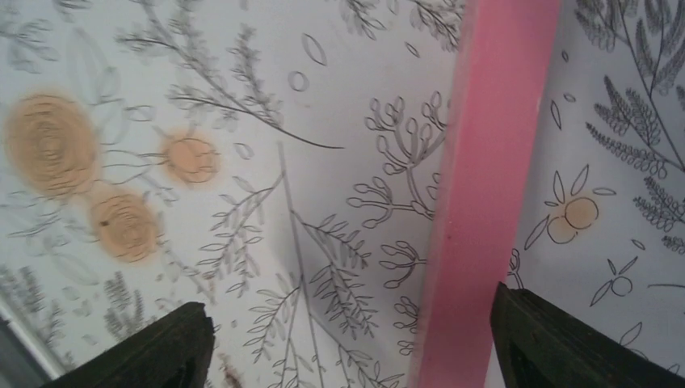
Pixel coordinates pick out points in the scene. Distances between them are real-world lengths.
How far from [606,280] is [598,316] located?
0.013 metres

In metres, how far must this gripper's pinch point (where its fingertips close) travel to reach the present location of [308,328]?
0.043

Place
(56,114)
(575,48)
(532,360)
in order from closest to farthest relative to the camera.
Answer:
(532,360)
(575,48)
(56,114)

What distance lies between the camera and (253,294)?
132 mm

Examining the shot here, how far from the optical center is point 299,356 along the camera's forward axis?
0.441ft

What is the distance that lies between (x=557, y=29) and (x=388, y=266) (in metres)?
0.091

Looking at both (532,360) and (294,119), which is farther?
(294,119)

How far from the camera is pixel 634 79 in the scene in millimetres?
103

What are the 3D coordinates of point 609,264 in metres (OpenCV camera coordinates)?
(0.088, 0.022, 0.114)

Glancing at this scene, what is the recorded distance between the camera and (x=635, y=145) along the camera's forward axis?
4.19 inches

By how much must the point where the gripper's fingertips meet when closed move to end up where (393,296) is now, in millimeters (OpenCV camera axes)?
(16, 2, 30)

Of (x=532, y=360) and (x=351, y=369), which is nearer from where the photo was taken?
(x=532, y=360)

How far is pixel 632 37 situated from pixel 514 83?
0.145 feet

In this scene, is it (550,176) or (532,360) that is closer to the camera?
(532,360)

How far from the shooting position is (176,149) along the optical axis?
125 mm

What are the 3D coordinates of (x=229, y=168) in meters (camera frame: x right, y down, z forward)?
(-0.041, -0.010, 0.124)

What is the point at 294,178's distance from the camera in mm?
122

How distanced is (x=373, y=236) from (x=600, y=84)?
8.5 cm

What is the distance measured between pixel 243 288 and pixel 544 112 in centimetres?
12.1

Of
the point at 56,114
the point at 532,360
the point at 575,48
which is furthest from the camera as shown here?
the point at 56,114

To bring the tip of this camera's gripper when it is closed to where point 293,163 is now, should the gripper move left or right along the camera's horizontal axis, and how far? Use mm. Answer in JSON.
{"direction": "left", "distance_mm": 19}

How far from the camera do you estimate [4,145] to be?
133mm

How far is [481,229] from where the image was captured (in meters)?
0.099

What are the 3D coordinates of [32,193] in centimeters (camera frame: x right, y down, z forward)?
(-12.3, -0.1, 13.5)

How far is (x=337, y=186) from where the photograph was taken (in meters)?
0.120

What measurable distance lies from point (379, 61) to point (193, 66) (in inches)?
2.50

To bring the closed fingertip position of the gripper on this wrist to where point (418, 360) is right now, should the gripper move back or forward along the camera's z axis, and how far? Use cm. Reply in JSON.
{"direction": "forward", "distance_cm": 2.1}
